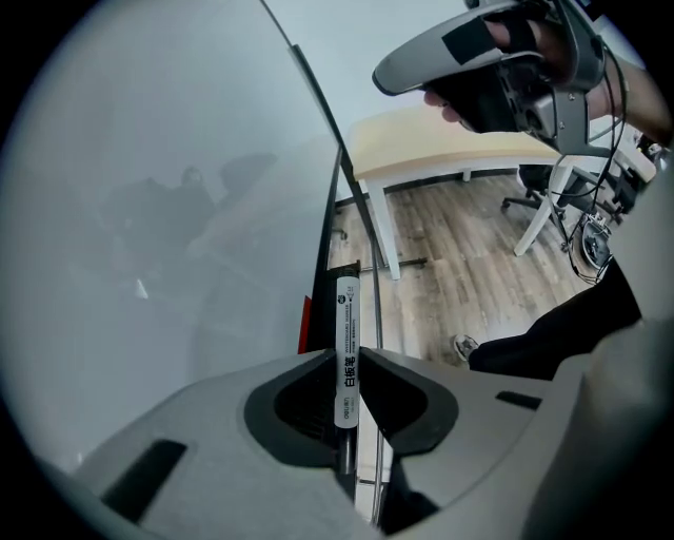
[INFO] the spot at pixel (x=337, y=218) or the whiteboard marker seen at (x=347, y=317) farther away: the spot at pixel (x=337, y=218)
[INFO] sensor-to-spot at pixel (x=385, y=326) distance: 91.4cm
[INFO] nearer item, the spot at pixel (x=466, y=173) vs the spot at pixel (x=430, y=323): the spot at pixel (x=430, y=323)
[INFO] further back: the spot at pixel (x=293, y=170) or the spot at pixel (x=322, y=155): the spot at pixel (x=322, y=155)
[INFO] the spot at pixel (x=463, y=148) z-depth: 33.9cm
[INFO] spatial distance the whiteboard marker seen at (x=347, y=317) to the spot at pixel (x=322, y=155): 29.4cm
